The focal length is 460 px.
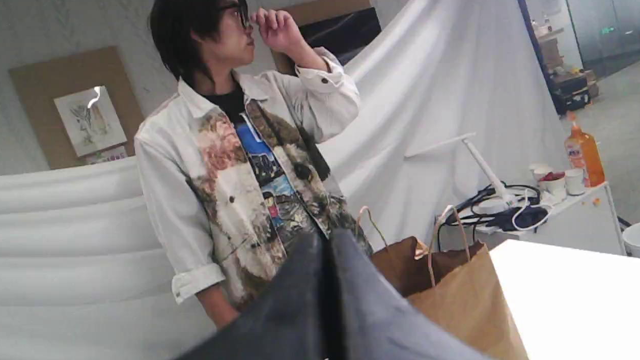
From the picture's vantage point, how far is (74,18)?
3.391 metres

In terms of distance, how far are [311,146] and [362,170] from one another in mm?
442

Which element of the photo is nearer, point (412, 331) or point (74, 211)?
point (412, 331)

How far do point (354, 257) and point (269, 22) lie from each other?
0.977 metres

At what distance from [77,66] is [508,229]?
3228 mm

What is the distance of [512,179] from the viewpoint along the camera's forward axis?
190.7 cm

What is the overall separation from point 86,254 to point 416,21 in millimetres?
1310

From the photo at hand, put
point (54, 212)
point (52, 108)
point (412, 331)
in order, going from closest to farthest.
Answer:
point (412, 331) → point (54, 212) → point (52, 108)

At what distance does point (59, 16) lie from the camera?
335.7 centimetres

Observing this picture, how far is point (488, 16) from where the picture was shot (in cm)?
186.5

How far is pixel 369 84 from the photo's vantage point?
62.15 inches

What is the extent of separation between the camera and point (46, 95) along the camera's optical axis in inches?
131.79

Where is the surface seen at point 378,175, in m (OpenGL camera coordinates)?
(0.208, 0.015, -1.643)

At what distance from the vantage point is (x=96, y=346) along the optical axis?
1243 mm

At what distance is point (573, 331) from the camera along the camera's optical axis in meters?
0.796

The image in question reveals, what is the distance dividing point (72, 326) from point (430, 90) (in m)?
1.405

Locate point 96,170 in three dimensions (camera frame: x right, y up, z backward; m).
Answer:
(-0.615, 0.026, -1.266)

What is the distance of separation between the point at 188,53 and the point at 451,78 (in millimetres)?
1125

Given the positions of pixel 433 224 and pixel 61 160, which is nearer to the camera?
pixel 433 224

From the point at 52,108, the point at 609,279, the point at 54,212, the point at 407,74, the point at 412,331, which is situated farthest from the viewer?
the point at 52,108

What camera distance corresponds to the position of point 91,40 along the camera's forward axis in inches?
135.25

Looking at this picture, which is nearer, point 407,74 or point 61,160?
point 407,74

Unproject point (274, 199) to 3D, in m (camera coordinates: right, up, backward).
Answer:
(-0.109, -0.047, -1.108)
